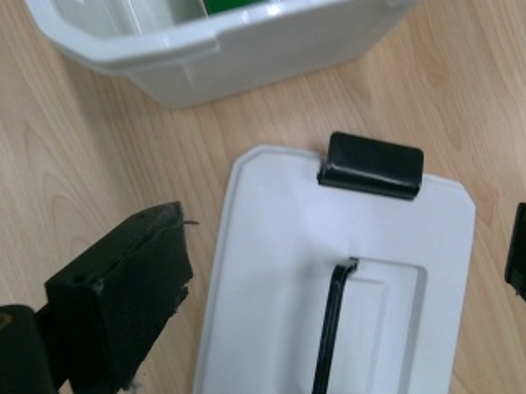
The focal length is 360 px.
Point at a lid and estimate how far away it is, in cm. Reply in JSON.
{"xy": [274, 272], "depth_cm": 23.1}
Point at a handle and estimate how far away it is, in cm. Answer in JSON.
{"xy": [332, 322], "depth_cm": 20.5}
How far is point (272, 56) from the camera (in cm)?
18.4
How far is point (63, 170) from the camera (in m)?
0.23
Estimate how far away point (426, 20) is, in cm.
27.8
